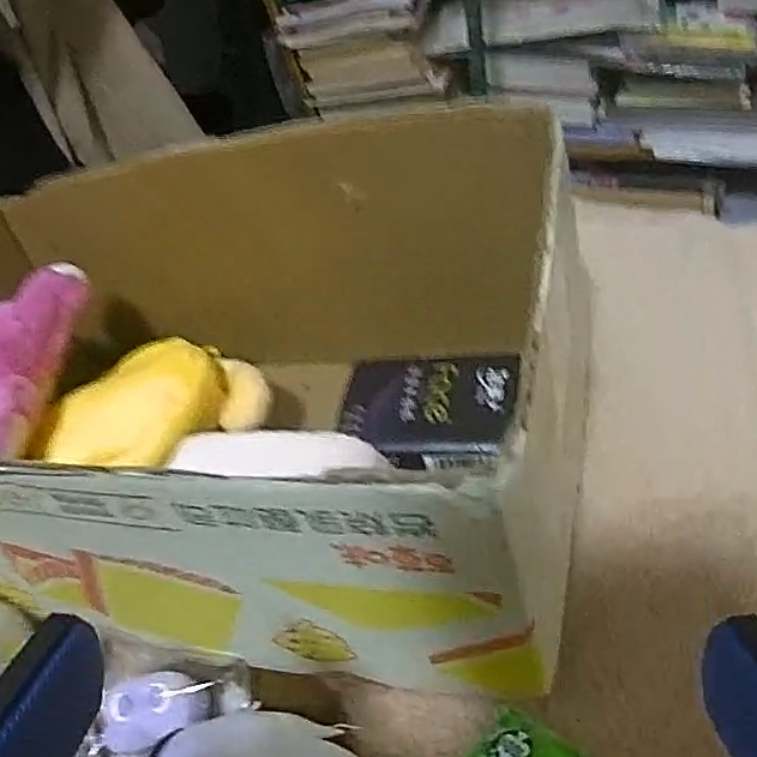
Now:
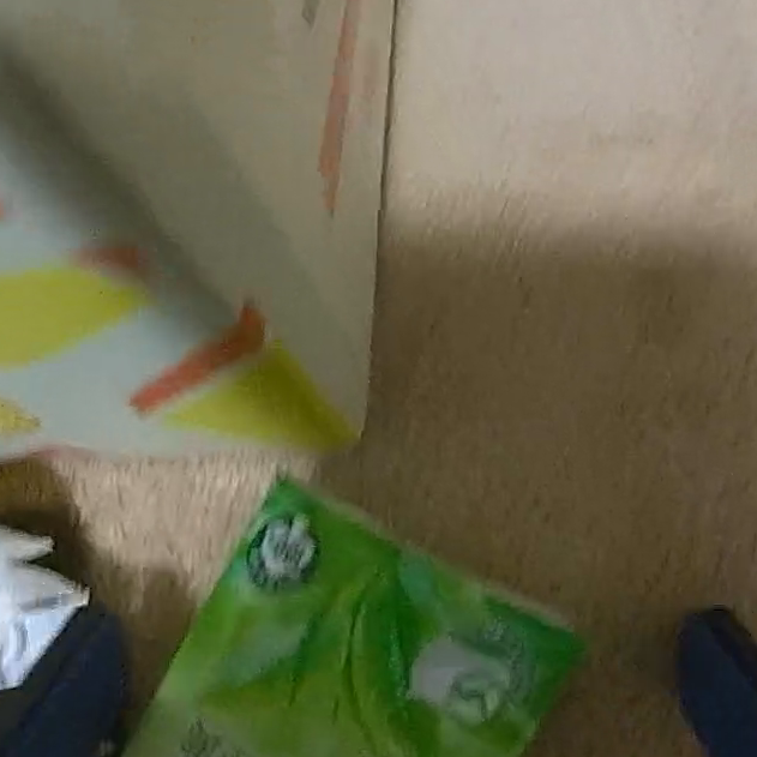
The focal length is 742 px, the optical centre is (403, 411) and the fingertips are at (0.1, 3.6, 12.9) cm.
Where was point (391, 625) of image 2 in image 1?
out of view
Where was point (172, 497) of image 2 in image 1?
[420, 713]
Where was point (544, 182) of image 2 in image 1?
[672, 539]
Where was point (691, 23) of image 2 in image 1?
out of view
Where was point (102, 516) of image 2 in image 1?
[365, 717]
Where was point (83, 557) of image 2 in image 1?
[354, 740]
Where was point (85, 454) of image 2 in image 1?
[362, 680]
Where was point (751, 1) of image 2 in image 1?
out of view
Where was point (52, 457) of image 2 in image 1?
[330, 678]
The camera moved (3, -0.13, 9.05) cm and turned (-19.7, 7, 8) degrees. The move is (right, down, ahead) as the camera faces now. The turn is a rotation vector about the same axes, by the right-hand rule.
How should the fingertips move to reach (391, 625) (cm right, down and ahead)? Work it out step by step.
Same point in image 1: out of view, so can't triangulate
Depth: about 10.0 cm
Right of the camera = (x - centre x) * depth / focal length = (391 - 403) * 10.0 / 742 = -0.2 cm
Down from the camera = (y - centre y) * depth / focal length = (625 - 411) * 10.0 / 742 = 2.9 cm
Offset = (right, down, depth) - fingertips = (-0.2, 2.9, 10.0) - (0.1, 3.6, 12.9) = (-0.3, -0.7, -2.9) cm
Between the fingers? maybe
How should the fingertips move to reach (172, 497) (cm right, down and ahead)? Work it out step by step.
Same point in image 1: (420, 713)
Lens distortion: too large to triangulate
Depth: about 13.8 cm
Right of the camera: about -4.5 cm
Down from the camera: about 1.7 cm
Offset = (right, down, depth) - fingertips = (-4.5, 1.7, 13.8) - (0.1, 3.6, 12.9) = (-4.6, -1.9, 0.9) cm
Between the fingers? maybe
